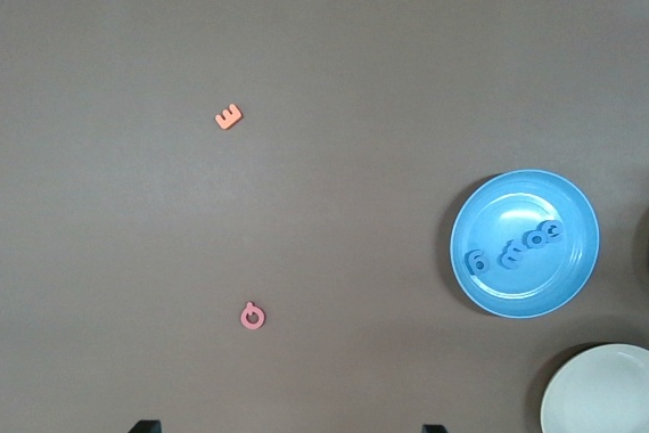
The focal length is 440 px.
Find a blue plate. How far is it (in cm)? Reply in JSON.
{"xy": [525, 238], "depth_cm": 59.6}
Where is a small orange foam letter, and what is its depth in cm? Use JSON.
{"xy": [231, 114], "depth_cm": 58.6}
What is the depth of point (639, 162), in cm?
58.8
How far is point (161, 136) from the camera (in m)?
0.593
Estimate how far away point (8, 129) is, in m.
0.594
